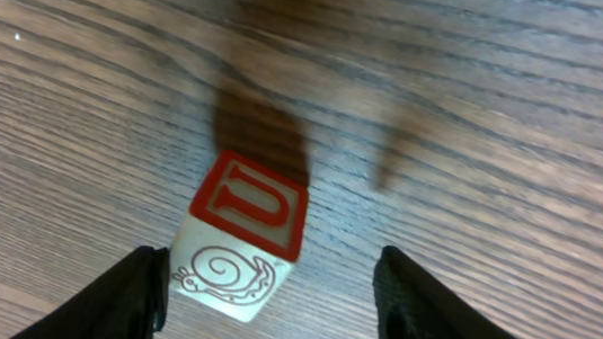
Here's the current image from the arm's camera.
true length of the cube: 1.6 inches.
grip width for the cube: 1.1 inches.
